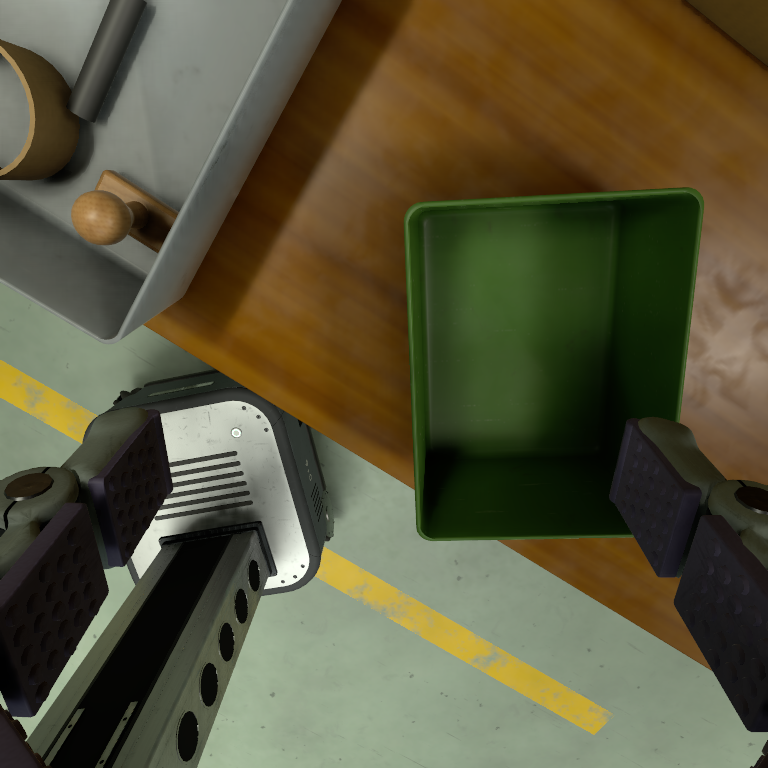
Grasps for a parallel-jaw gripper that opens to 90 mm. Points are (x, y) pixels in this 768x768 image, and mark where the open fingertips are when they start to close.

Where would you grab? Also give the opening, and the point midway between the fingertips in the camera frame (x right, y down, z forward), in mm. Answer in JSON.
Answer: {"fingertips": [[106, 172], [126, 258]], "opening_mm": 51, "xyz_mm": [-164, -103, 358]}

